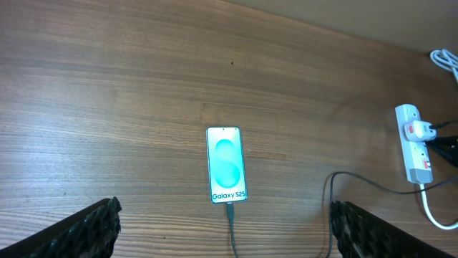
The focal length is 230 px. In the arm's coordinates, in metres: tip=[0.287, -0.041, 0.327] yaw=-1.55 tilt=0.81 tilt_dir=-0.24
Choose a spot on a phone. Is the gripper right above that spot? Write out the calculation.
Phone: at (226, 167)
Going straight down, the gripper lands at: (177, 206)
Error right in the picture ≈ 0.089 m
Error up in the picture ≈ 0.074 m
Picture right, in the arm's axes = (cos(yaw), sin(yaw)) = (cos(-1.55), sin(-1.55)) = (0.021, -1.000)
Picture up, in the arm's axes = (-sin(yaw), cos(yaw)) = (1.000, 0.021)
Move = error right · picture right + error up · picture up = 0.089 · (0.021, -1.000) + 0.074 · (1.000, 0.021) = (0.076, -0.087) m
Target = tip + move = (0.287, -0.041) + (0.076, -0.087) = (0.363, -0.128) m
Length of the move = √(0.076² + (-0.087)²) = 0.116 m
Lined up (within 0.02 m)? 0.116 ≥ 0.02, so no
